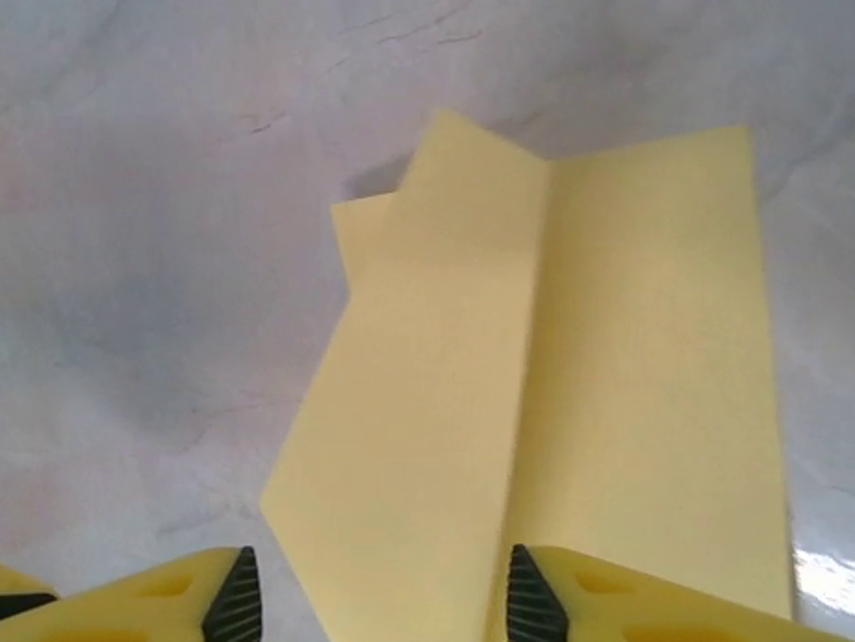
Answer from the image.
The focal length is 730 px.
| forward gripper travel left to the paper located at (646, 462) | 5.2 centimeters |
| the paper located at (646, 462) side relative to gripper (left/right) | Right |
